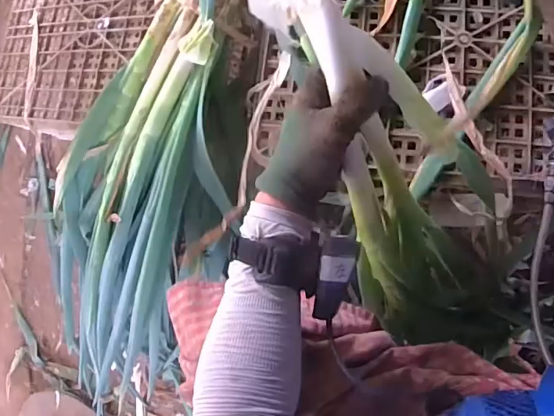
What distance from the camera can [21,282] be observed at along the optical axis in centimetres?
116.4

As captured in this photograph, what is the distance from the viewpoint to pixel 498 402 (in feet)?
1.25

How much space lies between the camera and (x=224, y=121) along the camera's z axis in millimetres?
744

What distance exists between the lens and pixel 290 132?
1.278 ft

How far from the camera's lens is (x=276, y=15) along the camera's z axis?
1.179 ft

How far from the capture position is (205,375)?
0.37 meters

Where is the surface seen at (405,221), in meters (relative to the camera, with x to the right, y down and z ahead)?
(0.141, 0.016, 0.518)

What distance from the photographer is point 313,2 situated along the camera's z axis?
0.32m

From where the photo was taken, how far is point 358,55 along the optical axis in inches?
15.19

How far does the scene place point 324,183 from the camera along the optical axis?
39.5 cm
